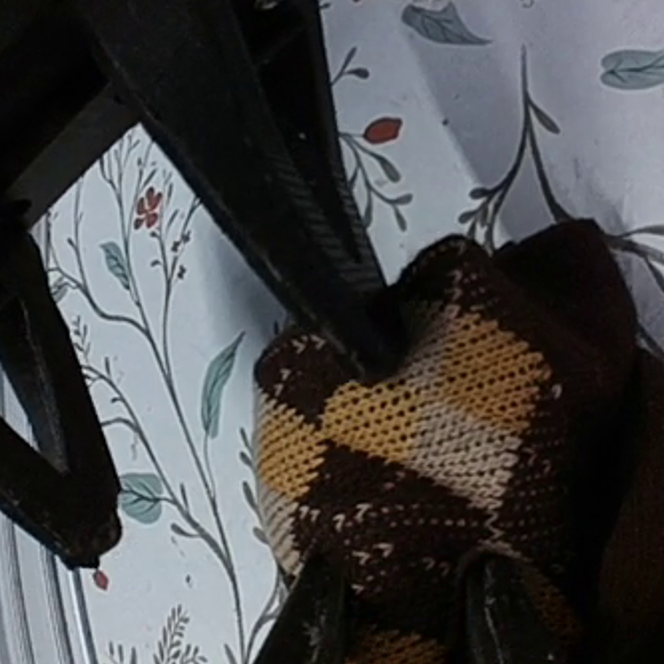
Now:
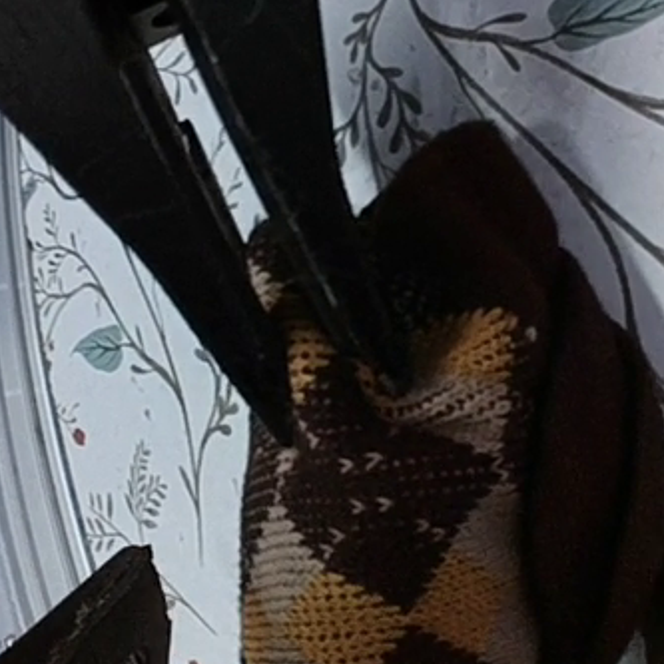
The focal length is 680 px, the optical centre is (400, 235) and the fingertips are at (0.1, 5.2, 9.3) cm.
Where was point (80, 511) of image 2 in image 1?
[96, 657]
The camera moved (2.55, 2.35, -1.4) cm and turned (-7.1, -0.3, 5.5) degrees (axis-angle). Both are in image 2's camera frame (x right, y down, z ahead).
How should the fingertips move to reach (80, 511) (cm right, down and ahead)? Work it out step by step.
Match in image 1: (96, 657)
Lens distortion: noticeable, but triangulation still works here
With the camera's turn undone = (96, 657) rotated by (7.1, 0.3, -5.5) degrees = (155, 572)
Shift in x = 155 − 80 = 75 px
Pixels from centre = 155 − 400 = -245 px
Depth = (focal length × move right − pixels from centre × move ahead) / shift = (680 × 2.55 − (-245) × (-1.4)) / 75 = (1734 − 343) / 75 = 1391 / 75 = 18.5 cm
Right of the camera ≈ -10.0 cm
Down from the camera ≈ 8.7 cm
From the fingertips = (right, down, depth) − fingertips = (-10.0, 8.7, 18.5) − (0.1, 5.2, 9.3) = (-10.1, 3.5, 9.2) cm
Between the fingers? no
